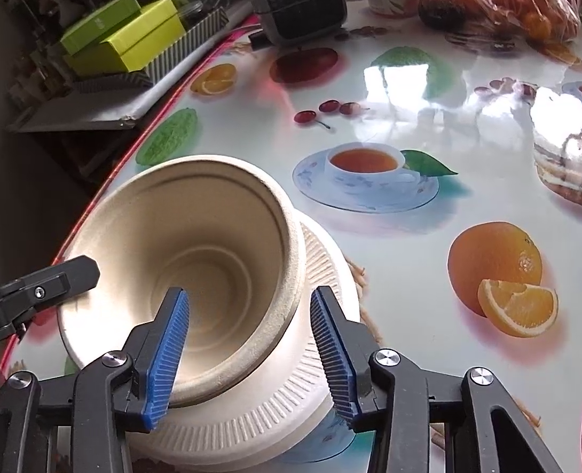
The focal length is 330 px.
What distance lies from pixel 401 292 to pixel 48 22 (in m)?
1.11

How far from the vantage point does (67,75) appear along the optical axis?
1.938 feet

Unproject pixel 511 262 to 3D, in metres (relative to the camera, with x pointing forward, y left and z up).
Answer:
(0.168, -0.136, -0.018)

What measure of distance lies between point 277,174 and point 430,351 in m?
0.17

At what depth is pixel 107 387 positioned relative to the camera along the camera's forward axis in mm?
63

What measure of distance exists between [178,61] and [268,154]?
34.3 cm

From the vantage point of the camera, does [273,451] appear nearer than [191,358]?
Yes

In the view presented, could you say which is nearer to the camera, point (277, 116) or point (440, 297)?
point (440, 297)

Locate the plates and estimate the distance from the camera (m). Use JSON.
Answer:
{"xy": [301, 403], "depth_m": 0.139}

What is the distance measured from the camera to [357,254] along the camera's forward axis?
202mm

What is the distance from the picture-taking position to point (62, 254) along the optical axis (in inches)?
11.40

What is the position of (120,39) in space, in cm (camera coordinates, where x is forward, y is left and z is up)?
(40.4, 26.5, 31.5)

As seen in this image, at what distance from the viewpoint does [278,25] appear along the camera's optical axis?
341 mm

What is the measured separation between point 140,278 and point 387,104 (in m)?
0.24

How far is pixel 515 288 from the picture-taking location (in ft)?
0.52

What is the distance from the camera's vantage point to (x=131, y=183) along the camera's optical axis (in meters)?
0.17

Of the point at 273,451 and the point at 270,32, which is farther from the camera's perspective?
the point at 270,32

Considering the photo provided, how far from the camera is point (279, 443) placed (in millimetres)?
133
